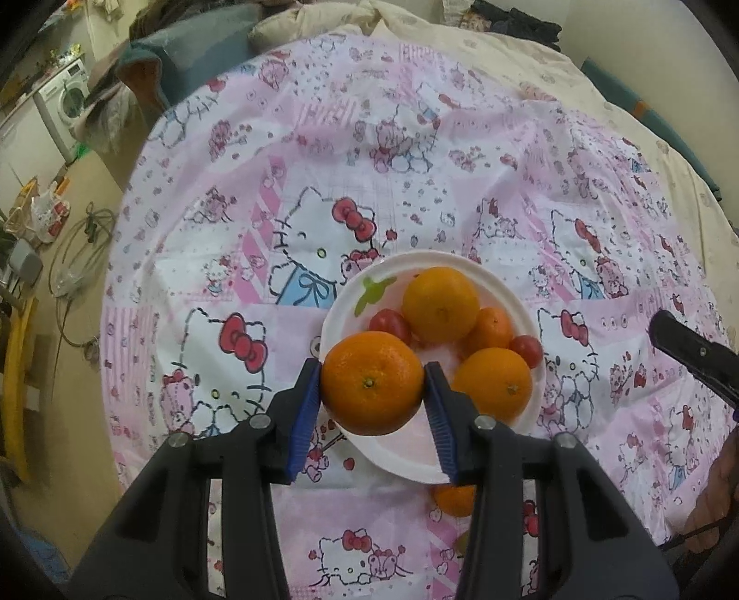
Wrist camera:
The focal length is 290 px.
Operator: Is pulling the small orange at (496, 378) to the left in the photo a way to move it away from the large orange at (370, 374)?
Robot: no
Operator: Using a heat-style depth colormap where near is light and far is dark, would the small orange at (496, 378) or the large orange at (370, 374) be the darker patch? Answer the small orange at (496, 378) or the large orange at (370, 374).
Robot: the small orange
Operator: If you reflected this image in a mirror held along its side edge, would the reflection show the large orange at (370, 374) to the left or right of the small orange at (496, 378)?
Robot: right
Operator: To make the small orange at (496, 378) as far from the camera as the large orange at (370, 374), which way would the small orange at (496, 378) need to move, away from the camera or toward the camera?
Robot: toward the camera
